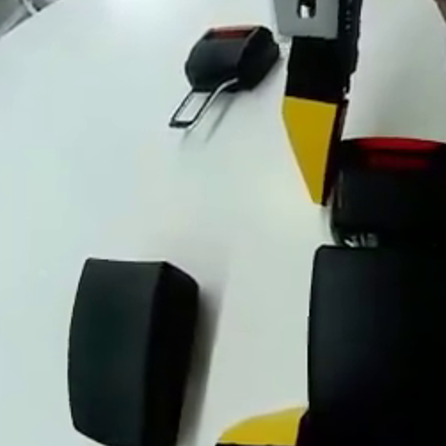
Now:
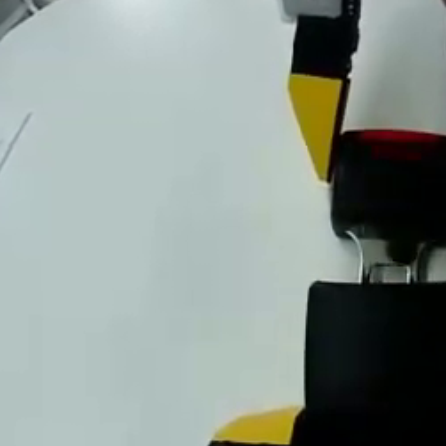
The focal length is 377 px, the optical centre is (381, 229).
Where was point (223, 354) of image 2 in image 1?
[63, 314]
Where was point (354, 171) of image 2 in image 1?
moved
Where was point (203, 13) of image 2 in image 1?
[126, 34]
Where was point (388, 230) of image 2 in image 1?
moved
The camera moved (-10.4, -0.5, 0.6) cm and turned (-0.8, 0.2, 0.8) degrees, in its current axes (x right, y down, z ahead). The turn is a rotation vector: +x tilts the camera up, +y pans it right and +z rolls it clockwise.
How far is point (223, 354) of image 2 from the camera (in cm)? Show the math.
In image 1: (63, 314)
Lens distortion: too large to triangulate
Depth ≈ 13.6 cm
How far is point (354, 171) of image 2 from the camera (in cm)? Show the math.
In image 1: it moved, so can't triangulate
Depth ≈ 15.0 cm
